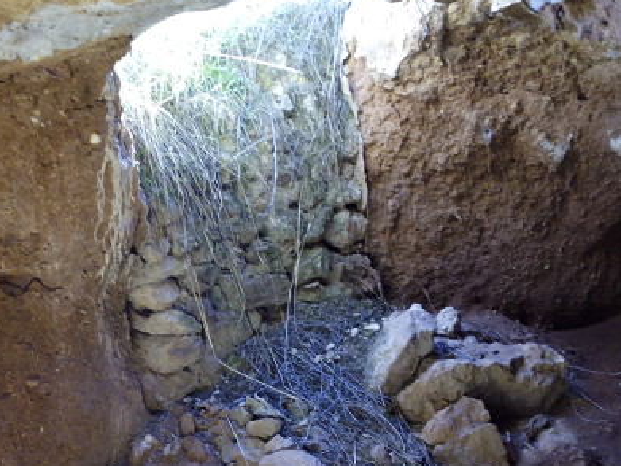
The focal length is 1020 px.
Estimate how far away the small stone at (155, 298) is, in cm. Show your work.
Endpoints: (130, 303), (181, 291)
True span ≈ 18.4 cm
Span in the image = √((181 - 130)² + (303 - 291)²) = 52 px
Depth = focal length × true span / span in the image = 1020 × 18.4 / 52 = 360.9 cm
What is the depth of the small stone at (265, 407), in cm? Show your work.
Endpoints: (247, 395), (277, 419)
True span ≈ 12.9 cm
Span in the image = √((277 - 247)² + (419 - 395)²) = 38 px
Depth = focal length × true span / span in the image = 1020 × 12.9 / 38 = 346.3 cm
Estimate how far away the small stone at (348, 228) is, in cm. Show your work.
Endpoints: (324, 233), (366, 233)
True span ≈ 17.4 cm
Span in the image = 366 - 324 = 42 px
Depth = focal length × true span / span in the image = 1020 × 17.4 / 42 = 422.6 cm
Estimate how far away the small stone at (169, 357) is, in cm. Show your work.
Endpoints: (136, 352), (204, 353)
True span ≈ 23.9 cm
Span in the image = √((204 - 136)² + (353 - 352)²) = 68 px
Depth = focal length × true span / span in the image = 1020 × 23.9 / 68 = 358.5 cm
